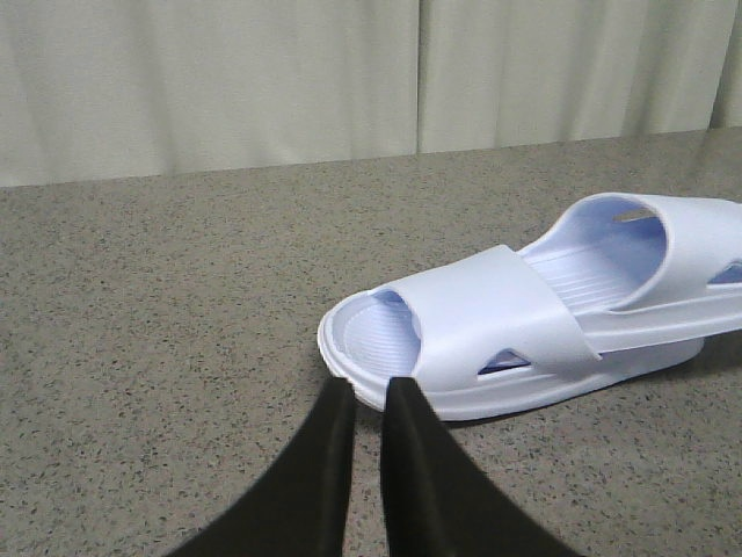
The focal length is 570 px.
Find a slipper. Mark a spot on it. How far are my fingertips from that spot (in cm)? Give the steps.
Where the fingertips would meet: at (369, 418), depth ~ 11.6 cm
Slipper: at (615, 298), depth ~ 31.7 cm
Forward = object depth - fingertip depth = 31.7 - 11.6 = 20.1 cm
Right of the fingertips ~ 13.4 cm
Down from the fingertips ~ -0.9 cm
Total distance = sqrt(forward**2 + right**2 + down**2) = sqrt(20.1**2 + 13.4**2 + (-0.9)**2) = 24.2 cm
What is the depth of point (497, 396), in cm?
28.8
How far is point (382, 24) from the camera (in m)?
0.538
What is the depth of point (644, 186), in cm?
56.4
